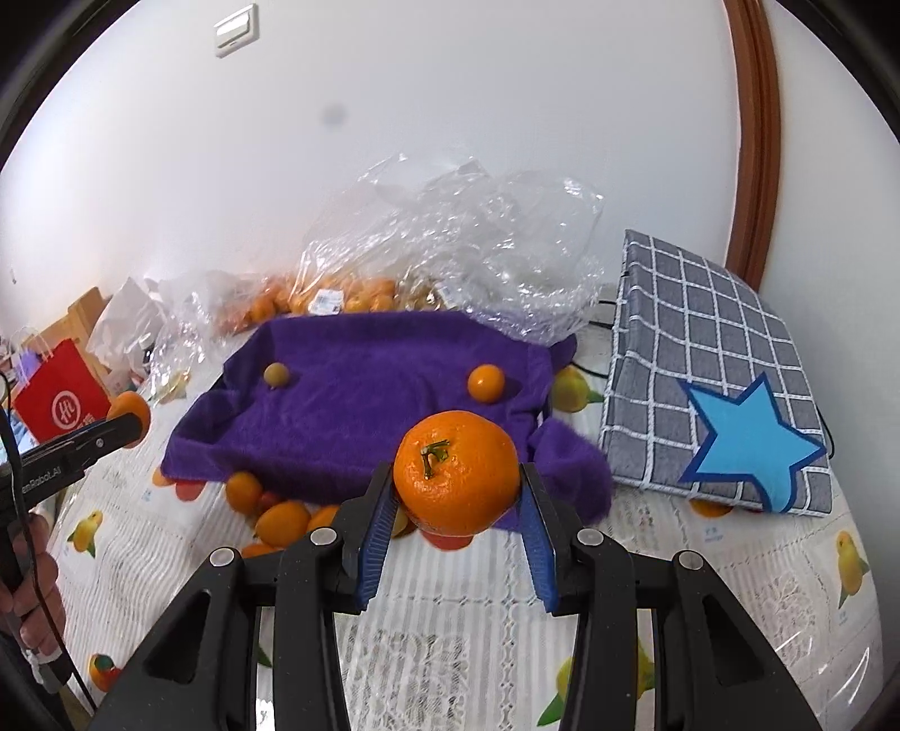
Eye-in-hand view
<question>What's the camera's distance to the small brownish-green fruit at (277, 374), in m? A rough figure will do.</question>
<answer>0.32 m</answer>
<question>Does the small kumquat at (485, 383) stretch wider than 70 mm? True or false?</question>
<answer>False</answer>
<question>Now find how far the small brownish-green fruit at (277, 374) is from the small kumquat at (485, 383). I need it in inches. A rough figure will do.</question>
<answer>8 in</answer>
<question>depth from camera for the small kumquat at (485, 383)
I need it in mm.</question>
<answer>284 mm</answer>
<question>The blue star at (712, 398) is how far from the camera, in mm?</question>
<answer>248 mm</answer>
